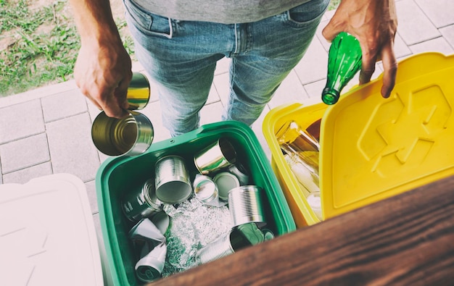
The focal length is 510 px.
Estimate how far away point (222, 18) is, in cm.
76.3
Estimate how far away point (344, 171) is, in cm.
93.0
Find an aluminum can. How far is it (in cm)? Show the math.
Pixel: (172, 179)
Edge pixels: (168, 156), (175, 203)
Size in the image = √((175 − 168)² + (203 − 156)²) = 48 px
Physical size ≈ 8.9 cm
Depth = focal length × physical size / size in the image = 510 × 8.9 / 48 = 94.6 cm
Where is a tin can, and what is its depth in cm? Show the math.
Pixel: (230, 243)
Edge pixels: (196, 258), (259, 229)
Size in the image = √((259 − 196)² + (258 − 229)²) = 69 px
Physical size ≈ 12.4 cm
Depth = focal length × physical size / size in the image = 510 × 12.4 / 69 = 91.7 cm
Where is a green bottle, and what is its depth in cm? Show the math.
Pixel: (341, 65)
Edge pixels: (329, 104), (351, 35)
Size in the image = √((351 − 329)² + (104 − 35)²) = 72 px
Physical size ≈ 12.8 cm
Depth = focal length × physical size / size in the image = 510 × 12.8 / 72 = 90.7 cm
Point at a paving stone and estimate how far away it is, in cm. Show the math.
Pixel: (72, 147)
Edge pixels: (64, 119), (85, 181)
Size in the image = √((85 − 64)² + (181 − 119)²) = 65 px
Physical size ≈ 16.9 cm
Depth = focal length × physical size / size in the image = 510 × 16.9 / 65 = 132.6 cm
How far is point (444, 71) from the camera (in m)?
0.948
